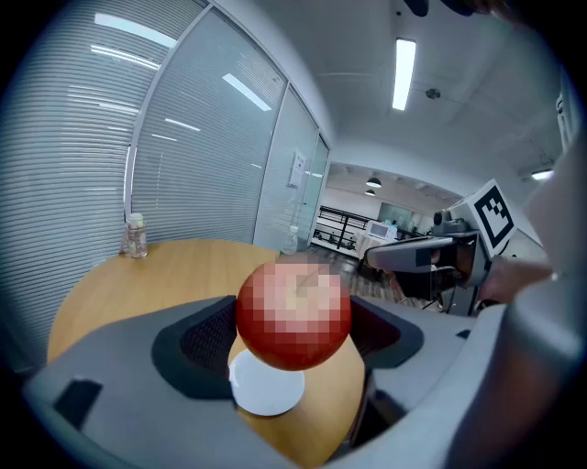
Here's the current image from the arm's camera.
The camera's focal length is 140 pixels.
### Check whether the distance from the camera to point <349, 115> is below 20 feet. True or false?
true

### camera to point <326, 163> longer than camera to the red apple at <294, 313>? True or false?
true

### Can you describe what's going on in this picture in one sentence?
A gripper holds a round red object that looks like an apple above a wooden table with a white disc on it, in a room with glass partitions and blinds.

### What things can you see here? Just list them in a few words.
Red fruit, gripper, wooden table, white disc, clear bottle, blinds, ceiling lights, black-and-white marker

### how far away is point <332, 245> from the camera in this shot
11.6 feet

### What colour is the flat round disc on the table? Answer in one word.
White

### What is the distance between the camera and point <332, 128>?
8.2 feet

